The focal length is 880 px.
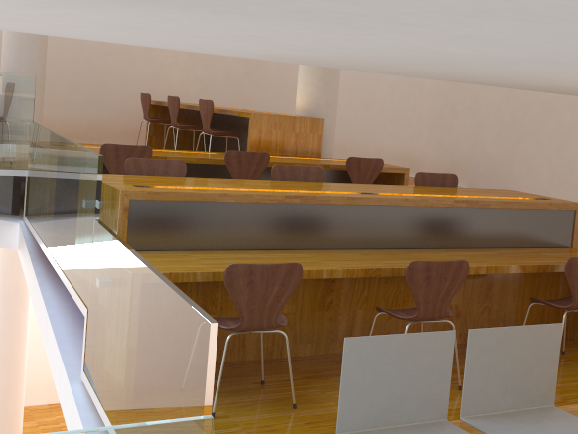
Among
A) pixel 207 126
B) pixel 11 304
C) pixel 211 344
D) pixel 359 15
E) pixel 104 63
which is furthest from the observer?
pixel 104 63

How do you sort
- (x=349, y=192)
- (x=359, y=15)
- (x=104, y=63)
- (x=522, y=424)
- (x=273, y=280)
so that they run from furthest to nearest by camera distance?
(x=104, y=63), (x=349, y=192), (x=273, y=280), (x=522, y=424), (x=359, y=15)

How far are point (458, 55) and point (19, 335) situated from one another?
8392 millimetres

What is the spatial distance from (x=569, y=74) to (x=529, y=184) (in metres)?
6.65

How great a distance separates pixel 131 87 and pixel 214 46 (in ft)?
30.9

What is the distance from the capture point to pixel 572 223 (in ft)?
19.4

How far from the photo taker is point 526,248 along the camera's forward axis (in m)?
5.72

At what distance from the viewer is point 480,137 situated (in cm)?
912

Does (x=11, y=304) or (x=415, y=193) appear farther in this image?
(x=11, y=304)

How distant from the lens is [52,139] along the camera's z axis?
606 centimetres

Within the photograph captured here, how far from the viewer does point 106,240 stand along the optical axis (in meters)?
4.14

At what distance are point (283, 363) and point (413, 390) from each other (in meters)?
1.87

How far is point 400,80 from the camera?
1050 cm

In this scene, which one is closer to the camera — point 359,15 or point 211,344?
point 359,15

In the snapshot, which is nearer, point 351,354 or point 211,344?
point 211,344

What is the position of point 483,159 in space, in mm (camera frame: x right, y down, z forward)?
(2032, -601, 9076)

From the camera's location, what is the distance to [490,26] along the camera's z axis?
111 cm

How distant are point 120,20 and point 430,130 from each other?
28.0 ft

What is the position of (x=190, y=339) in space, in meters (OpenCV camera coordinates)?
(-0.31, 0.38, 2.82)

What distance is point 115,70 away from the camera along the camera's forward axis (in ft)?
36.9

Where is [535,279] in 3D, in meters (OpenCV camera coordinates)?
(1.64, 0.42, 5.77)

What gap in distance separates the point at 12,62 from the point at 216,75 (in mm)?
3415

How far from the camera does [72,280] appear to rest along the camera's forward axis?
16.4 feet
